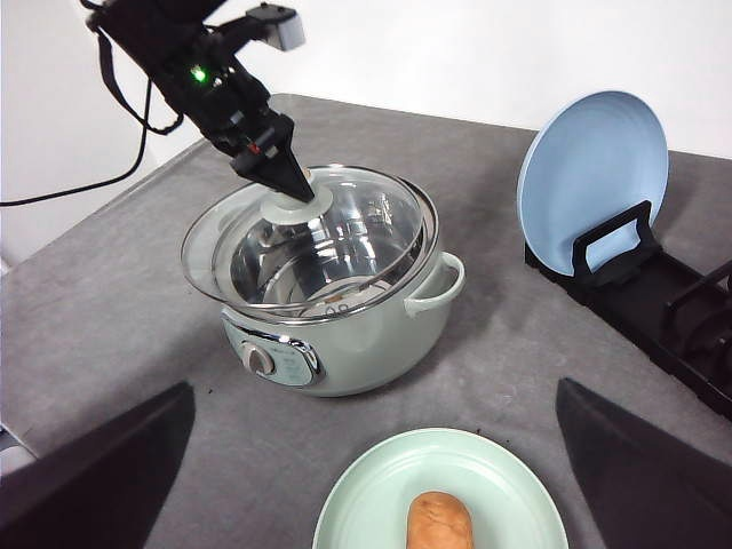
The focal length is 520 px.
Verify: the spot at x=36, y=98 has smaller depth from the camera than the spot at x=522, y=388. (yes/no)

no

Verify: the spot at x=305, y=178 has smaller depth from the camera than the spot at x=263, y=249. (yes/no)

yes

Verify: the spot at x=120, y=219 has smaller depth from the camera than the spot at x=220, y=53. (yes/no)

no

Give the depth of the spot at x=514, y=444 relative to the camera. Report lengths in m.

0.483

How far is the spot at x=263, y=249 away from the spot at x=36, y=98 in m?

1.104

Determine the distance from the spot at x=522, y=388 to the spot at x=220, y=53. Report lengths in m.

0.409

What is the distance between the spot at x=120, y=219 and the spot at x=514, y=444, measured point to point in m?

0.733

